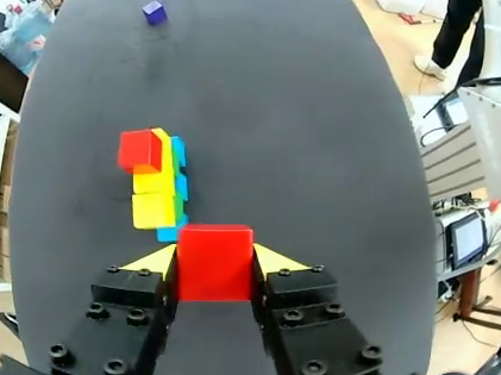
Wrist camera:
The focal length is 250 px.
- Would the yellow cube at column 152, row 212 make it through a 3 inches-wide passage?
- yes
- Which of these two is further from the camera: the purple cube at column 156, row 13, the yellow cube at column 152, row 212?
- the purple cube
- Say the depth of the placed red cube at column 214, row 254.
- 3.8 inches
